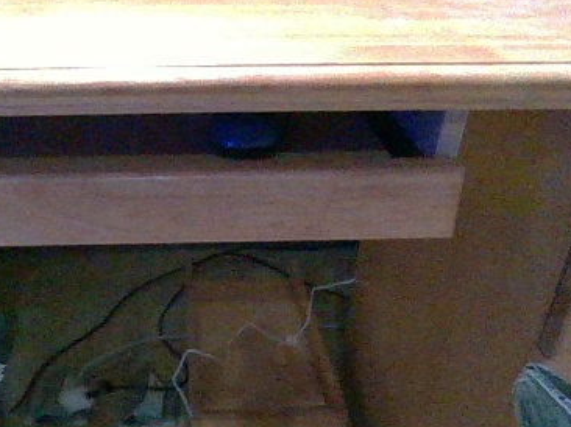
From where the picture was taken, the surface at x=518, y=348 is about 21.0 in away.
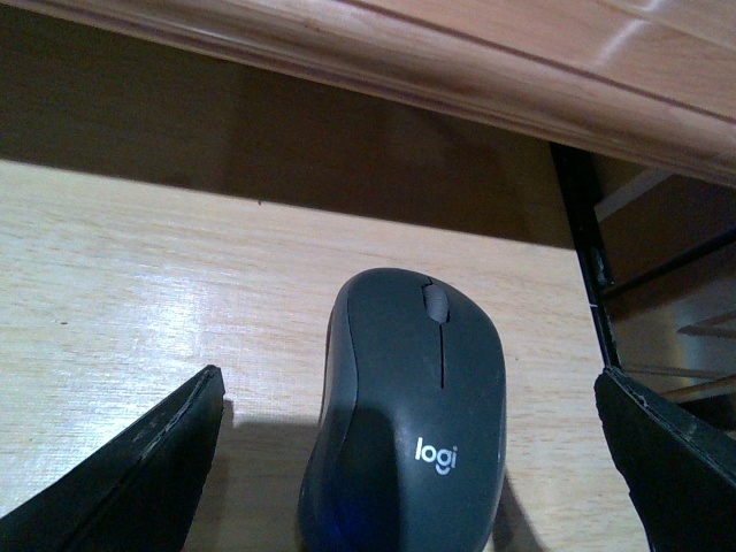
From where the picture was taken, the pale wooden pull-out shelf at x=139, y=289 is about 5.5 in away.
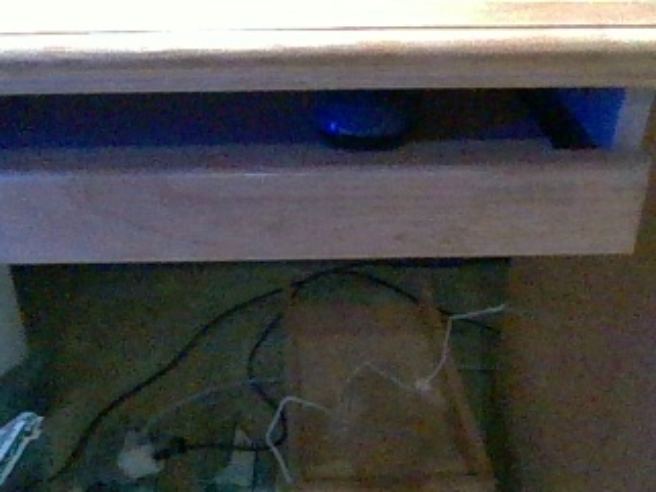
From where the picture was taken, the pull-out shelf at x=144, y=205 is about 13.8 in away.
